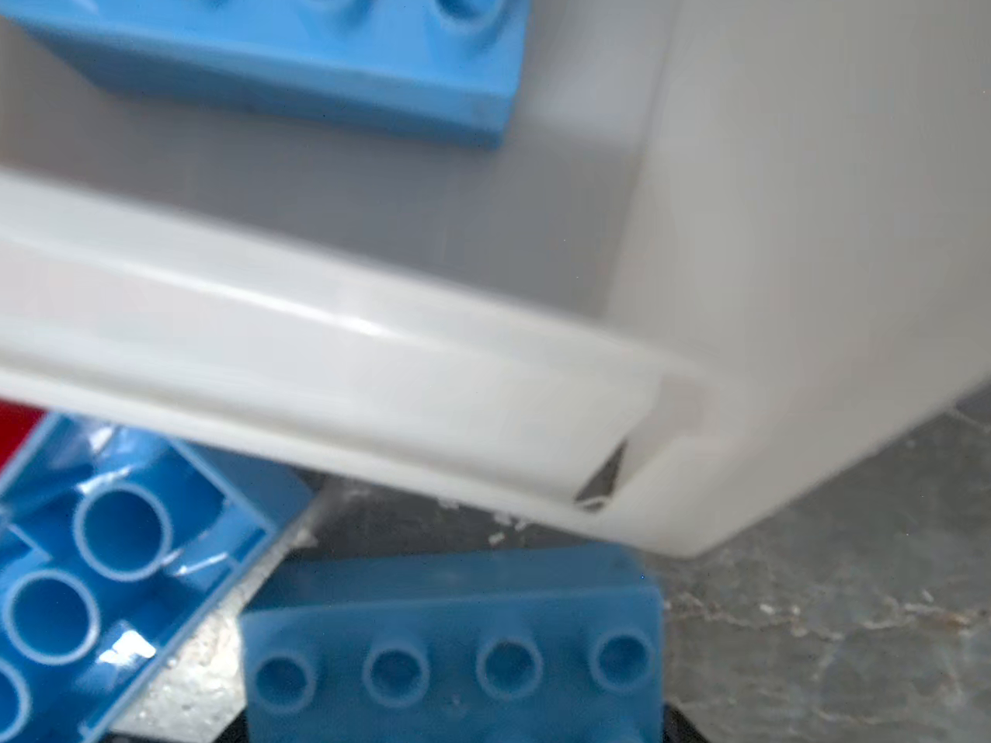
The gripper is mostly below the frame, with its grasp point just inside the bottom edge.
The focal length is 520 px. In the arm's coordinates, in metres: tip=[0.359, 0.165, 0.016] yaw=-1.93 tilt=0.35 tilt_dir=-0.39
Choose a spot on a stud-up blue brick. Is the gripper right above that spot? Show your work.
Stud-up blue brick: pixel (452, 679)
Spot straight below the gripper: (462, 727)
Offset right in the picture ≈ -0.002 m
Offset up in the picture ≈ 0.019 m
Picture right, in the arm's axes = (cos(yaw), sin(yaw)) = (cos(-1.93), sin(-1.93)) = (-0.352, -0.936)
Picture up, in the arm's axes = (-sin(yaw), cos(yaw)) = (0.936, -0.352)
Move = offset right × picture right + offset up × picture up = -0.002 × (-0.352, -0.936) + 0.019 × (0.936, -0.352) = (0.018, -0.005) m
New position = tip + move = (0.359, 0.165) + (0.018, -0.005) = (0.377, 0.160) m
Distance to move = √(0.018² + (-0.005)²) = 0.019 m
Lined up (within 0.02 m)? 0.019 < 0.02, so yes
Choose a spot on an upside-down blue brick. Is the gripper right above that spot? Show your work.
Upside-down blue brick: pixel (40, 634)
Spot straight below the gripper: (462, 727)
Offset right in the picture ≈ -0.060 m
Offset up in the picture ≈ 0.026 m
Picture right, in the arm's axes = (cos(yaw), sin(yaw)) = (cos(-1.93), sin(-1.93)) = (-0.352, -0.936)
Picture up, in the arm's axes = (-sin(yaw), cos(yaw)) = (0.936, -0.352)
Move = offset right × picture right + offset up × picture up = -0.060 × (-0.352, -0.936) + 0.026 × (0.936, -0.352) = (0.045, 0.047) m
New position = tip + move = (0.359, 0.165) + (0.045, 0.047) = (0.404, 0.212) m
Distance to move = √(0.045² + 0.047²) = 0.065 m
Lined up (within 0.02 m)? 0.065 ≥ 0.02, so no
